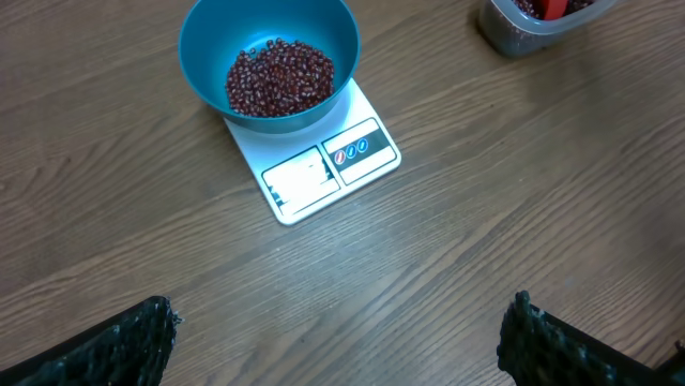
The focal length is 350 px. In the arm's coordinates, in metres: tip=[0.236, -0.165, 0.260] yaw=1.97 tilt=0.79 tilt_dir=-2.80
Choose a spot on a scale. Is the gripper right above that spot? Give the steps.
Scale: pixel (313, 164)
Going straight down, the gripper lands at: (326, 314)
Offset right in the picture ~ -0.018 m
Offset up in the picture ~ 0.152 m
Picture right, in the arm's axes = (cos(yaw), sin(yaw)) = (cos(1.97), sin(1.97)) = (-0.389, 0.921)
Picture up, in the arm's axes = (-sin(yaw), cos(yaw)) = (-0.921, -0.389)
Move = offset right * picture right + offset up * picture up = -0.018 * (-0.389, 0.921) + 0.152 * (-0.921, -0.389) = (-0.133, -0.076) m
New position = tip + move = (0.236, -0.165) + (-0.133, -0.076) = (0.103, -0.241) m
Distance to move = sqrt((-0.133)**2 + (-0.076)**2) = 0.153 m
Lined up (within 0.02 m)? 0.153 >= 0.02, so no
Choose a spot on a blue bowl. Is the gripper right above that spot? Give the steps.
Blue bowl: pixel (229, 26)
Going straight down, the gripper lands at: (326, 314)
Offset right in the picture ~ -0.111 m
Offset up in the picture ~ 0.288 m
Picture right, in the arm's axes = (cos(yaw), sin(yaw)) = (cos(1.97), sin(1.97)) = (-0.389, 0.921)
Picture up, in the arm's axes = (-sin(yaw), cos(yaw)) = (-0.921, -0.389)
Move = offset right * picture right + offset up * picture up = -0.111 * (-0.389, 0.921) + 0.288 * (-0.921, -0.389) = (-0.222, -0.214) m
New position = tip + move = (0.236, -0.165) + (-0.222, -0.214) = (0.014, -0.379) m
Distance to move = sqrt((-0.222)**2 + (-0.214)**2) = 0.308 m
Lined up (within 0.02 m)? 0.308 >= 0.02, so no
